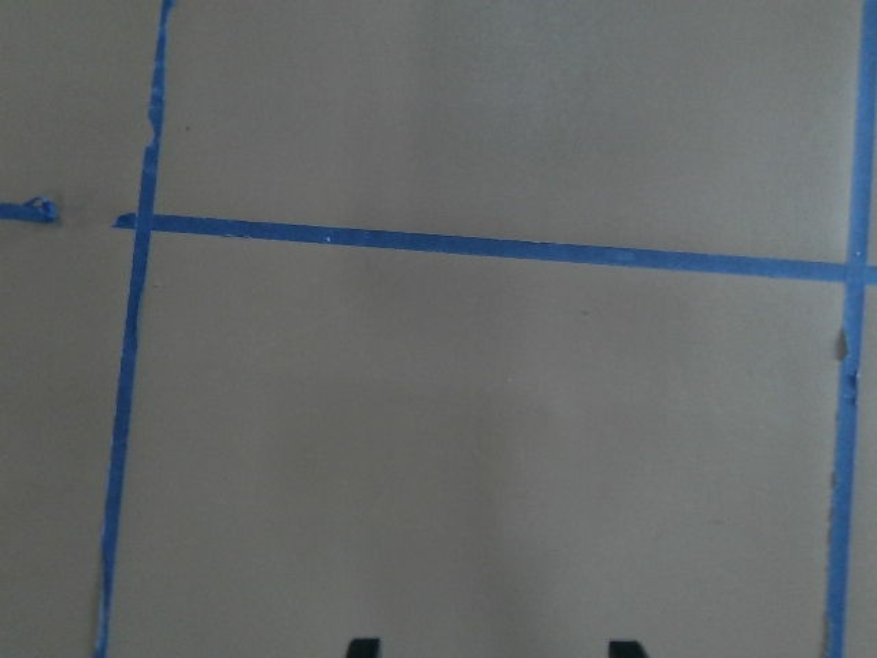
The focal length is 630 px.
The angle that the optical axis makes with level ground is 84 degrees.
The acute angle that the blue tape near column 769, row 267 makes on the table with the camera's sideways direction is 5 degrees.
